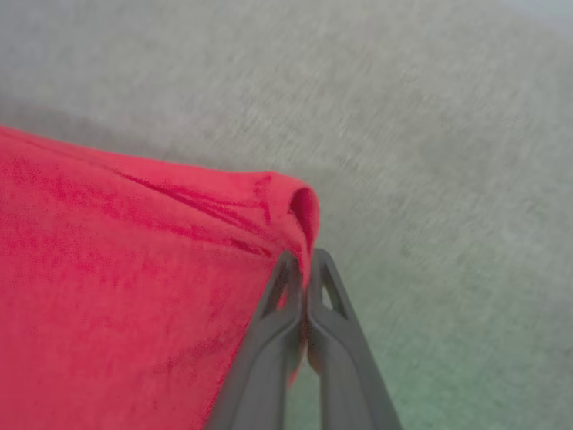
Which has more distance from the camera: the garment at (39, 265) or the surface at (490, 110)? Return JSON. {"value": "surface at (490, 110)"}
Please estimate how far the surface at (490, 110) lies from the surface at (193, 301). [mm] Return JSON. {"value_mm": 138}
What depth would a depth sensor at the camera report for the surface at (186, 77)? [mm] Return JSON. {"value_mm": 154}
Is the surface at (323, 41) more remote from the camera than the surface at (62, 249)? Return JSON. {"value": true}
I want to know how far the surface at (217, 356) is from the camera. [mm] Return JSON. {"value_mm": 116}
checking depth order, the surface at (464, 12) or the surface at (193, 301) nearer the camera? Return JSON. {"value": "surface at (193, 301)"}
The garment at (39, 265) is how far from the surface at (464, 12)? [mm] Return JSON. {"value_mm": 200}
